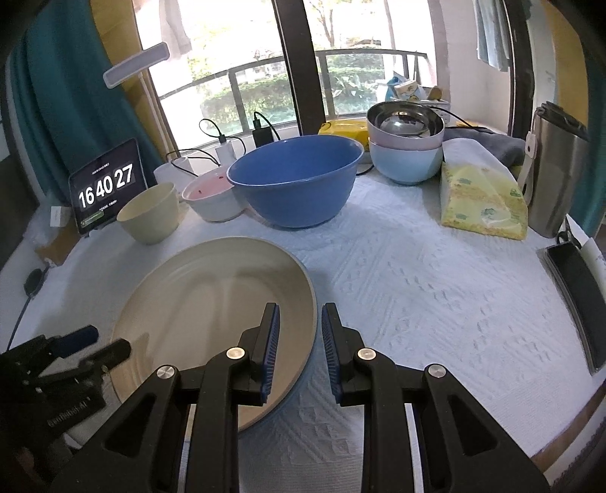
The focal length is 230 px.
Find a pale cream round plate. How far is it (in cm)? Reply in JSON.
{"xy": [190, 310], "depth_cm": 20.7}
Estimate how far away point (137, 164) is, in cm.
43.3
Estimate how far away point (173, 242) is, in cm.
32.7
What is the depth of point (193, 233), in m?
0.33
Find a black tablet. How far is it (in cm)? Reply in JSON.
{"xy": [104, 180], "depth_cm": 41.0}
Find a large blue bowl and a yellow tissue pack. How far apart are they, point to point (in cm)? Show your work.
Large blue bowl: pixel (297, 182), depth ≈ 20.3 cm
Yellow tissue pack: pixel (480, 195), depth ≈ 20.1 cm
Gap in the image plane ≈ 20.7 cm
Depth gap = 20.3 - 20.1 = 0.2 cm
Distance = √(gap in the image plane² + depth gap²) = √(20.7² + 0.2²) = 20.7 cm
